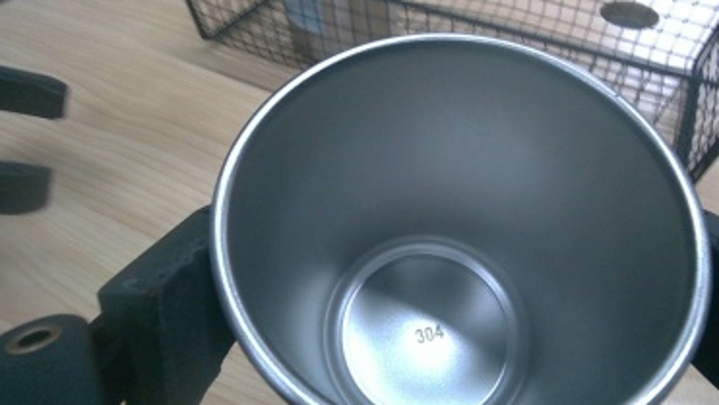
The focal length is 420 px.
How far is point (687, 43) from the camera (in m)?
0.342
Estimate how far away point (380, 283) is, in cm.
11.5
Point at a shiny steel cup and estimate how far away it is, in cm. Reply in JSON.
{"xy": [462, 249], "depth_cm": 11.9}
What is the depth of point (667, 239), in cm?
7.3
